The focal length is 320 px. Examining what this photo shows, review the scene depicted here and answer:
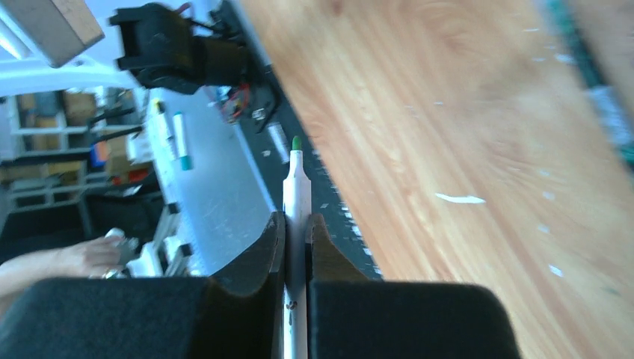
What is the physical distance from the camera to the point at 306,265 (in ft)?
0.305

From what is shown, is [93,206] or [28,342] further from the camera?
[93,206]

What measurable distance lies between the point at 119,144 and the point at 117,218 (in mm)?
1846

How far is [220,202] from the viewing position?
579 mm

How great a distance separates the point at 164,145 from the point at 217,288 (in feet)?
2.773

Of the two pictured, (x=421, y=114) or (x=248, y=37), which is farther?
(x=248, y=37)

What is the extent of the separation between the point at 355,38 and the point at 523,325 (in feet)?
0.860

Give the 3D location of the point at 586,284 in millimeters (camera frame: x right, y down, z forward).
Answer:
(159, 62, 186)

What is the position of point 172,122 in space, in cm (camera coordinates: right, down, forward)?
(-32.1, -12.5, 72.4)

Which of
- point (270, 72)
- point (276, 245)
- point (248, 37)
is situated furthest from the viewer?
point (248, 37)

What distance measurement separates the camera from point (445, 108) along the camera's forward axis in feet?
0.777

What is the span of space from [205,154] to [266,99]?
0.247m

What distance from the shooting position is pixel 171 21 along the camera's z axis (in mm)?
343

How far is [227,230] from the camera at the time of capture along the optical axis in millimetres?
572

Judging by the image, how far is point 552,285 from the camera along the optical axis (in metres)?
0.199

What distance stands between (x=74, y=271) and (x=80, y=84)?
35.4cm

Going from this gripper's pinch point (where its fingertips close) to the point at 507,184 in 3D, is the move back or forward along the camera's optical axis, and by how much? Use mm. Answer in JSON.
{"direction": "forward", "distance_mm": 62}

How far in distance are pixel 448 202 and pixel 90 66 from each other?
14.31 inches

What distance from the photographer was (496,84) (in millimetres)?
208

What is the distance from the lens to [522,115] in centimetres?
19.9

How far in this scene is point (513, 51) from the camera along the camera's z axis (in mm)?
199

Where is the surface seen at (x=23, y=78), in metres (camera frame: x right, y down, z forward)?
(-0.294, -0.100, 0.323)

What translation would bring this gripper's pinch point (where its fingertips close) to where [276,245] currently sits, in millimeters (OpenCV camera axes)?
(-6, 1, -50)

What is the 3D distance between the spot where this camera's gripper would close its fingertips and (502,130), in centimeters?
15.2

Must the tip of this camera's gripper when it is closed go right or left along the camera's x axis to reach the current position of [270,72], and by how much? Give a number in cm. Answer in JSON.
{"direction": "left", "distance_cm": 4.9}

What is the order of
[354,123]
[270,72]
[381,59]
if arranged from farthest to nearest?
1. [270,72]
2. [354,123]
3. [381,59]
